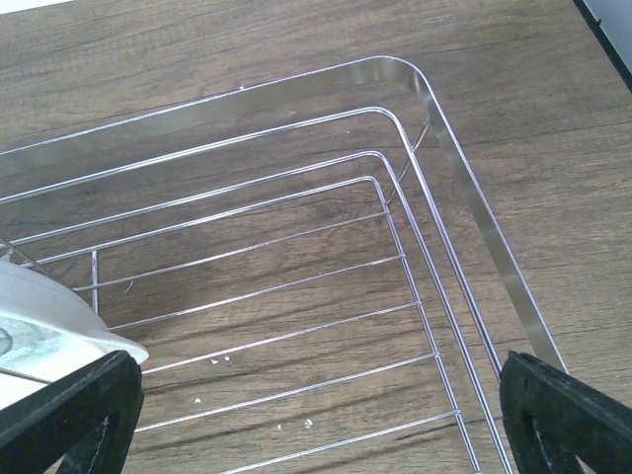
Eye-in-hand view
i need the depth for the spot at column 345, row 451
Spell it out. Twenty-two centimetres
Along the viewing direction, how far away is the dish rack near column 464, row 189? Spell it out. Sixteen centimetres
From this vantage point, how far off is the spot at column 458, row 155? Spell it out. Sixteen centimetres
